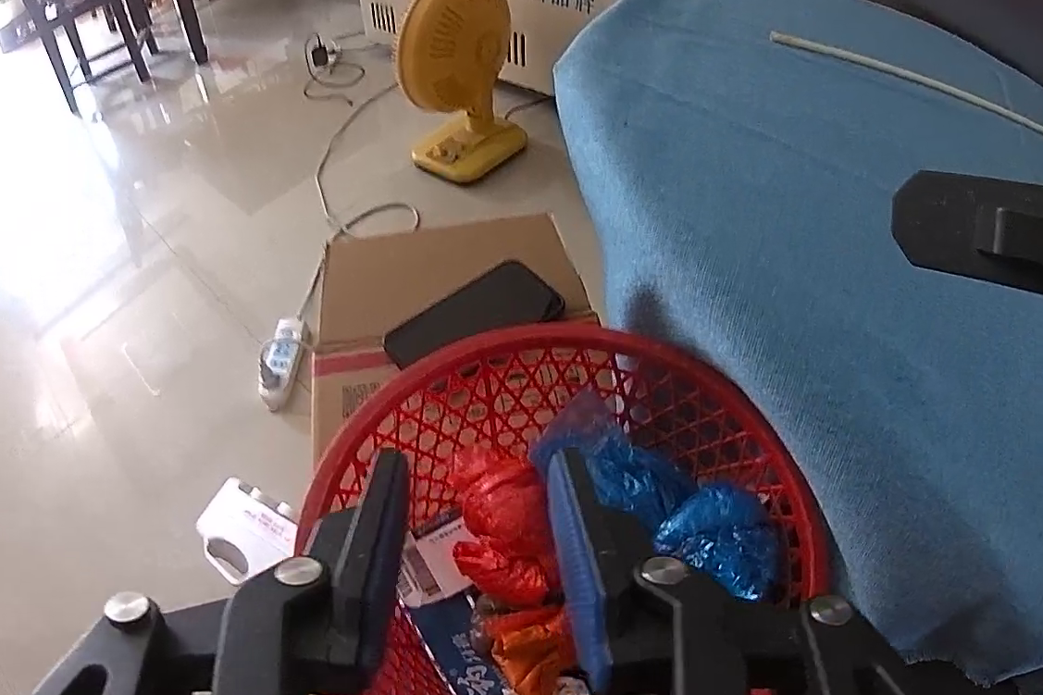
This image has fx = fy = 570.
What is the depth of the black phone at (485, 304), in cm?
49.1
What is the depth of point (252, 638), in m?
0.06
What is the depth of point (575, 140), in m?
0.35
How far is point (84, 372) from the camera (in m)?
1.03
